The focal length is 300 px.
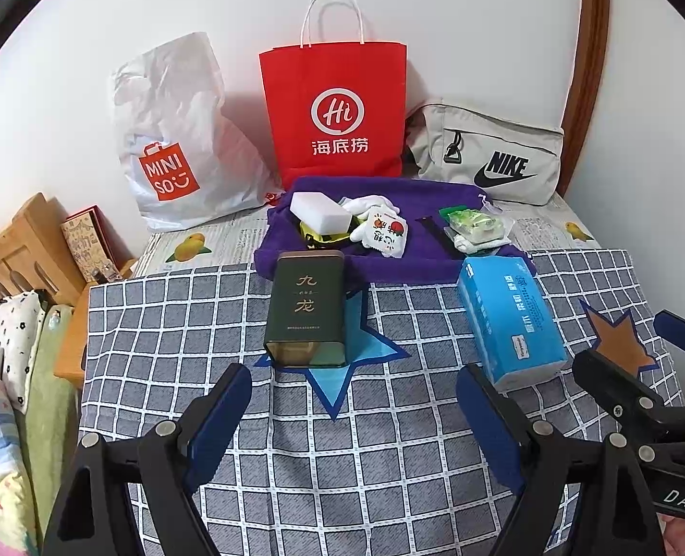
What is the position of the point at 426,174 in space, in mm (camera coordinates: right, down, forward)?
(160, -200, 530)

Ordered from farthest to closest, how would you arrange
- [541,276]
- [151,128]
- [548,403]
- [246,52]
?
[246,52]
[541,276]
[151,128]
[548,403]

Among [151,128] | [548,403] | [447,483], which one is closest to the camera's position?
[447,483]

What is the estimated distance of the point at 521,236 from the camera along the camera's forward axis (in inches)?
17.78

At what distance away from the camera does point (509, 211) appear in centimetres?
49.3

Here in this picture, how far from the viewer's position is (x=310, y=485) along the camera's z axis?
8.78 inches

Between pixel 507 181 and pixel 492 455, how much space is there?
1.788 ft

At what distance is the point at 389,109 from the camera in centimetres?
42.6

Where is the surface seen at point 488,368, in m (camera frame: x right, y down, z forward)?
(0.155, 0.095, 0.276)

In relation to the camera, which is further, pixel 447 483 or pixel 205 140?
pixel 205 140

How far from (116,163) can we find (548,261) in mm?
923

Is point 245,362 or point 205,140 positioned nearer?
point 245,362

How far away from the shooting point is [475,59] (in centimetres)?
45.1

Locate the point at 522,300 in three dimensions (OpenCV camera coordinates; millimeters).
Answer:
(201, 24, 287)

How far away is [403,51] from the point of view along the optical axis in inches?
13.86

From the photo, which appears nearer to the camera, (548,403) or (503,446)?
(503,446)

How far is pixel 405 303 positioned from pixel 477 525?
27.4cm

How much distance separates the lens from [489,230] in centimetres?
37.0

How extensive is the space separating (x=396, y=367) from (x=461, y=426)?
9.8cm

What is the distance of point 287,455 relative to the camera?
24.2 centimetres

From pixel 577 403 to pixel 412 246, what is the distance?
1.036 ft

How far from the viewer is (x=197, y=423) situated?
0.238 ft

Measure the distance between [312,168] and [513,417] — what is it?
50.8 centimetres
